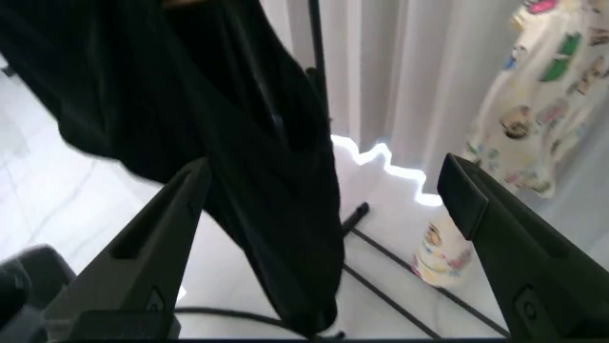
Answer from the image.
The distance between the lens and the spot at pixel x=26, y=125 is 2070 mm.
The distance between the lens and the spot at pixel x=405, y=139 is 1248 mm.
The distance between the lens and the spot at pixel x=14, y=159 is 1844 mm.
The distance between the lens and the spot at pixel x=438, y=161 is 1164 mm.
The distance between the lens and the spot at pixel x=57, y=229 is 1431 mm.
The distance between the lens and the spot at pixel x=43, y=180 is 1667 mm.
